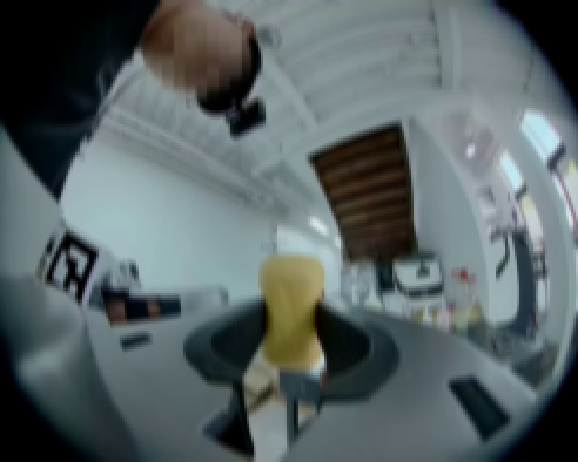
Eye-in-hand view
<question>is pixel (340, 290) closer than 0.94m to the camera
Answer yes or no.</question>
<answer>No</answer>
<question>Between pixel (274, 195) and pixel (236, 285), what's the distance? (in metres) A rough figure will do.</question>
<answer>1.6m</answer>
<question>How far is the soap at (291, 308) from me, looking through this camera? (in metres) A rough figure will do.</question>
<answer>0.1m</answer>
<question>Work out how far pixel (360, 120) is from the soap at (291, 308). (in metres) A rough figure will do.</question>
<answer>1.7m</answer>
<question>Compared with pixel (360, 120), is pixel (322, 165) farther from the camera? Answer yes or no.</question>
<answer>Yes</answer>
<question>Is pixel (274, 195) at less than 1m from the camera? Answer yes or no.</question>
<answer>No</answer>
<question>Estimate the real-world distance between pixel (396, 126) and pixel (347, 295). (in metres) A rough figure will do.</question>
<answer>2.1m</answer>
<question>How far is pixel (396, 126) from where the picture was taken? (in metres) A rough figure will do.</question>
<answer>1.1m</answer>
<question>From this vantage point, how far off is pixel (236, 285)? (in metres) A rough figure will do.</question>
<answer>1.9m</answer>
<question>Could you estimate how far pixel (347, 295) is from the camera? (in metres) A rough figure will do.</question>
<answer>1.6m</answer>
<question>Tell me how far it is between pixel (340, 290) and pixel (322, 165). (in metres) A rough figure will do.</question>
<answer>1.7m</answer>
